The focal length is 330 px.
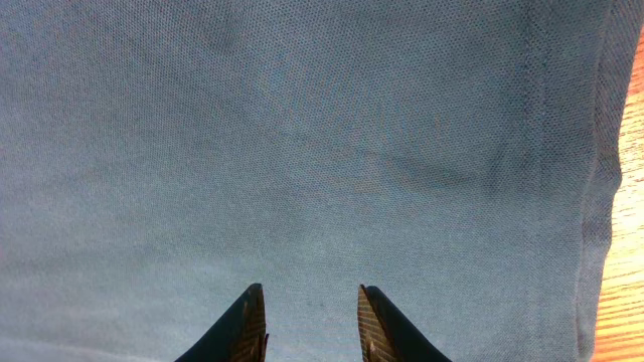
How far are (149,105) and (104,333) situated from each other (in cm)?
18.1

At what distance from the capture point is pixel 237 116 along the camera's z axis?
5.56 inches

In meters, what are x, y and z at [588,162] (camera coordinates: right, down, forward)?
(0.107, -0.007, 0.129)

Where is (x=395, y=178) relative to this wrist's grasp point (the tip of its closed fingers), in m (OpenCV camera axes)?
(0.034, -0.035, 0.049)

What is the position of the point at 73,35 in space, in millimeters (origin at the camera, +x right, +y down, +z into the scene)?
(-103, -61, 136)

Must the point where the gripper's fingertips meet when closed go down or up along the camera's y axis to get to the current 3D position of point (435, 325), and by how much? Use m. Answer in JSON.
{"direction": "down", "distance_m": 0.046}

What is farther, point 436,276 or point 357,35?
point 436,276

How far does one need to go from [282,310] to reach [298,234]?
5.6 centimetres

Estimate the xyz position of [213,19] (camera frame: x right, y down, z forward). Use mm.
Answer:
(-41, -62, 125)

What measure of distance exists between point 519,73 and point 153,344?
0.267 metres

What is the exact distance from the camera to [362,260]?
0.546 feet

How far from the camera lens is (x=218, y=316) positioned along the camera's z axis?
0.662ft

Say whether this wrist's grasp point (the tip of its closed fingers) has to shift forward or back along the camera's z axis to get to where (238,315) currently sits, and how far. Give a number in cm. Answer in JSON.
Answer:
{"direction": "back", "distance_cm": 2.4}

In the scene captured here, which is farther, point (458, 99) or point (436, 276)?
point (436, 276)

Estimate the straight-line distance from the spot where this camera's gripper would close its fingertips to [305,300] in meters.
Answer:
0.096

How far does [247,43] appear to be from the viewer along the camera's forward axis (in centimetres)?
12.7

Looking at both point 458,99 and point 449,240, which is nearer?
point 458,99

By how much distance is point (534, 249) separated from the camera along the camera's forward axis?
15.0 cm

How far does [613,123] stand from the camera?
12.1 centimetres

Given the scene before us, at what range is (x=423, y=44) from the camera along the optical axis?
4.68 inches

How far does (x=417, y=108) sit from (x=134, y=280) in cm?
18.9

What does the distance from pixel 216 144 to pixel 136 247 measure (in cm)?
8.8

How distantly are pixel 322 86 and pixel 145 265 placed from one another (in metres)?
0.148

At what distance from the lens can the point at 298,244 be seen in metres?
0.168

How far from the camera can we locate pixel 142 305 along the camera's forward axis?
0.208 meters
